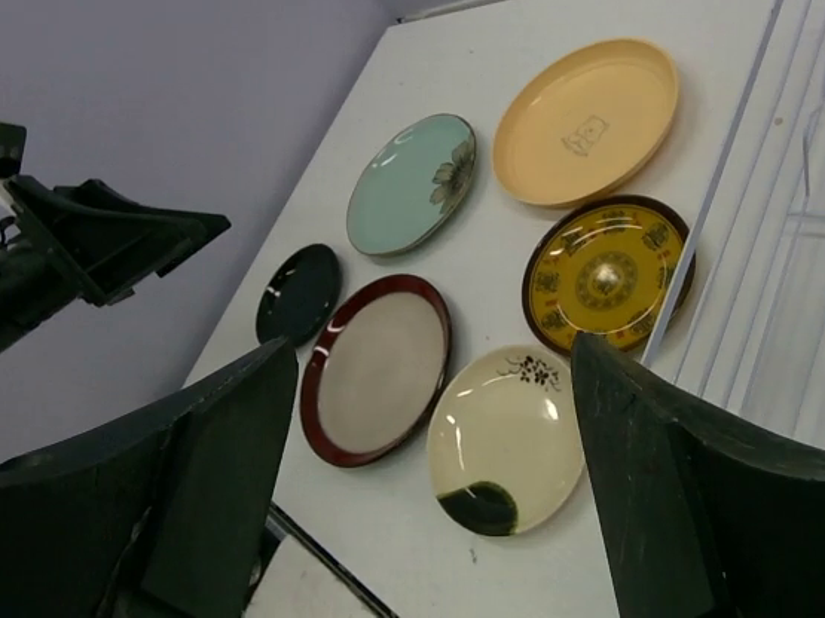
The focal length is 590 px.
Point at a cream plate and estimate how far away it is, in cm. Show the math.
Pixel: (506, 455)
Edge pixels: (489, 354), (517, 533)
Apparent size = √((517 - 489)² + (533 - 354)²) = 181 px
Actual size ≈ 14.9 cm
Distance from the camera = focal length × actual size / apparent size = 590 × 14.9 / 181 = 48.6 cm
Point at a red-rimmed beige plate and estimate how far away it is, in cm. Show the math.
Pixel: (373, 376)
Edge pixels: (330, 463), (422, 279)
Apparent size = √((422 - 330)² + (463 - 279)²) = 206 px
Actual size ≈ 20.3 cm
Distance from the camera = focal length × actual size / apparent size = 590 × 20.3 / 206 = 58.1 cm
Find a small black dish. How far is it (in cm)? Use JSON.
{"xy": [301, 294], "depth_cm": 75.6}
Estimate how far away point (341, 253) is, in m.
0.756
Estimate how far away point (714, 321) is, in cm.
42.3
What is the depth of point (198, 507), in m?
0.086
